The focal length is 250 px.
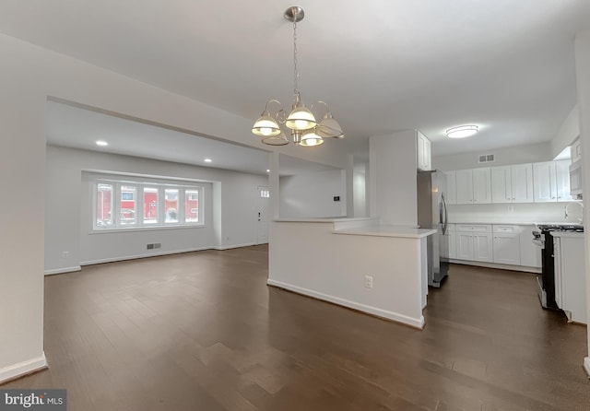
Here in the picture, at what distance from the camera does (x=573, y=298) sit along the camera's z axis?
2.69 m

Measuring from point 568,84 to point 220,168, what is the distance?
7.08 meters

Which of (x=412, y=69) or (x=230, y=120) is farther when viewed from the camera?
(x=230, y=120)

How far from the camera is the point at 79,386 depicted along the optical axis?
174 cm

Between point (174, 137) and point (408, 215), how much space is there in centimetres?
420

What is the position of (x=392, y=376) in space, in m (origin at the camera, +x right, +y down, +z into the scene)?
(0.70, 1.24, 1.83)

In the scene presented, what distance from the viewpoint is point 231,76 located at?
2475 millimetres

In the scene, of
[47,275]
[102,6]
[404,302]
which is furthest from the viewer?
[47,275]

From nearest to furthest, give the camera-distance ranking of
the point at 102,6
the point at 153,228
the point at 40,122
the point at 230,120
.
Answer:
1. the point at 102,6
2. the point at 40,122
3. the point at 230,120
4. the point at 153,228

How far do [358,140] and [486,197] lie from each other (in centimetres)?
310

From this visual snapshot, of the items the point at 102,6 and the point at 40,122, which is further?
the point at 40,122

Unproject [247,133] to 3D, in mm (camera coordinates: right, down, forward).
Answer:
(-680, -1036, 3615)

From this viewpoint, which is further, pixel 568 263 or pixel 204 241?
pixel 204 241

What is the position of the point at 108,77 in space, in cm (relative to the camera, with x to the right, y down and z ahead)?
(-174, -119, 235)

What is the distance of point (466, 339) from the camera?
7.70 feet

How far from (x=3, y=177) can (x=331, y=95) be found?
2.96 metres

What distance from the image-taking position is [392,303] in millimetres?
2812

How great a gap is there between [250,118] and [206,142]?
1.44 meters

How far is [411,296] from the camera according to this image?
267 centimetres

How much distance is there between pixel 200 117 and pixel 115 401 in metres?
2.74

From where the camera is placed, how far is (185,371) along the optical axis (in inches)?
74.5

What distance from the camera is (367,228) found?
3.79 metres

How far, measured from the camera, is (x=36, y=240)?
199 centimetres
